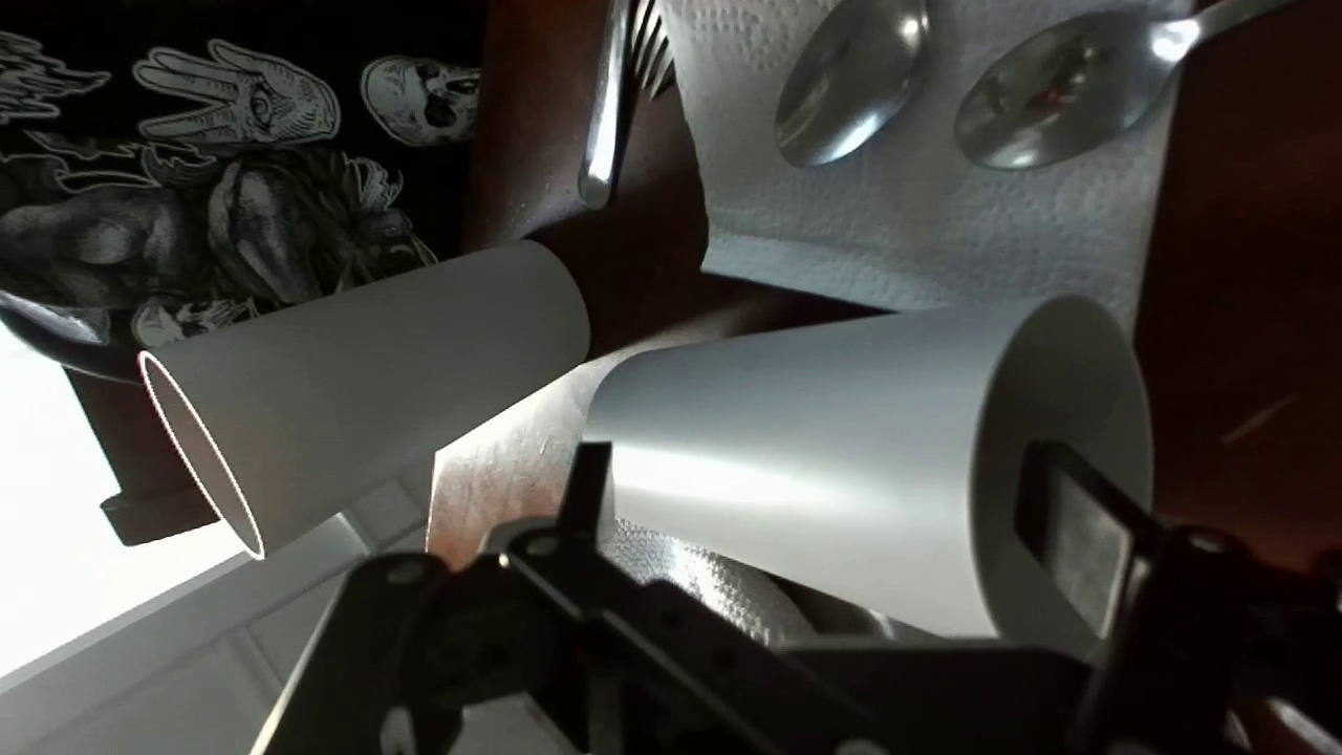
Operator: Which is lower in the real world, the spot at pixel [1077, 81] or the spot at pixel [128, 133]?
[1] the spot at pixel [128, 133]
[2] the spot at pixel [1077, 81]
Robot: [2]
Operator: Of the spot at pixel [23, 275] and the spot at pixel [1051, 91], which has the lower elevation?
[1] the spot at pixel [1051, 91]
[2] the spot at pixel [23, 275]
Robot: [1]
